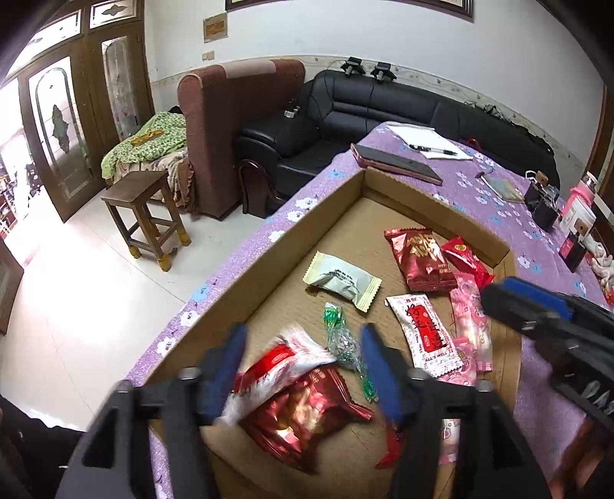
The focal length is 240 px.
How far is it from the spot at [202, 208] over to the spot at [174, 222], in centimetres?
around 25.9 centimetres
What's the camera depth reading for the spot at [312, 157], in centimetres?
around 115.2 centimetres
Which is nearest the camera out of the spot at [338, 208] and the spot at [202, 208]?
the spot at [338, 208]
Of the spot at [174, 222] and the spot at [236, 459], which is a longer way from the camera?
the spot at [174, 222]
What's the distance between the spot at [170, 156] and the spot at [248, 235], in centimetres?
around 76.4 centimetres
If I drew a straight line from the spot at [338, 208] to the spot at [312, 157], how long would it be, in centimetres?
around 104.8 centimetres
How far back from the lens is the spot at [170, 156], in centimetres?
around 123.6 centimetres
